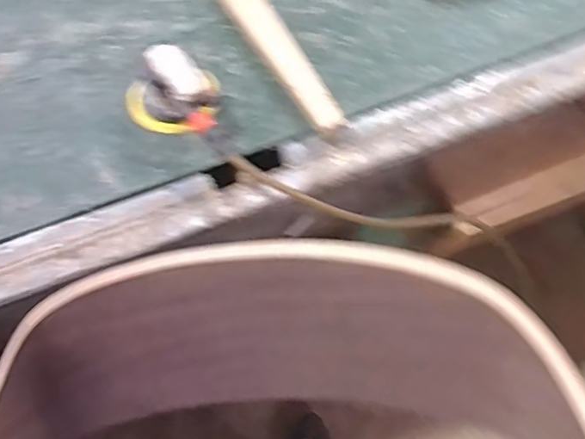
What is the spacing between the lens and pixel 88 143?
2.482 feet

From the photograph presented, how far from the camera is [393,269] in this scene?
1.368 ft

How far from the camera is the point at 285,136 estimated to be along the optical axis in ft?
2.560

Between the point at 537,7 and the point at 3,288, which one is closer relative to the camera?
the point at 3,288

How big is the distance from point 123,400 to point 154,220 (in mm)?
255

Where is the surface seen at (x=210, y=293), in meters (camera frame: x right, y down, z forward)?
(-0.070, 0.063, 0.476)

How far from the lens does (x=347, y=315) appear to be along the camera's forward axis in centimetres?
45.3

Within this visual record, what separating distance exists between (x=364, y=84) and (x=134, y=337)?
0.493m

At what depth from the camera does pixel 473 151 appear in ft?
3.107

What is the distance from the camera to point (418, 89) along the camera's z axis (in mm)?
806

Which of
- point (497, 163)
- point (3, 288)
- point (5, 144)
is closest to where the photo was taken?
point (3, 288)

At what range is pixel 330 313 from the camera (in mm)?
458

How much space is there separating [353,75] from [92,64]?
378 millimetres

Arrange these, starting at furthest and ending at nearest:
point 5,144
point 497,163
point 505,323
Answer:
point 497,163 → point 5,144 → point 505,323

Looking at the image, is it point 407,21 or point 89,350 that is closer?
point 89,350

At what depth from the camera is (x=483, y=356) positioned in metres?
0.411

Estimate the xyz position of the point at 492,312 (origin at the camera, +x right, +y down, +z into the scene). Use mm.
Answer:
(139, 65, 397)

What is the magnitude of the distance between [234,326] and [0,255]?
0.377 m

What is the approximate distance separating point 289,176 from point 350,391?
0.338 meters

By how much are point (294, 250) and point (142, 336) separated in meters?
0.168

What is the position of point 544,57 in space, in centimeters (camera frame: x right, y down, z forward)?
(35.8, -23.1, 81.7)

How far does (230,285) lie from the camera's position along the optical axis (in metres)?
0.468

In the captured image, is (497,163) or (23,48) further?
(497,163)
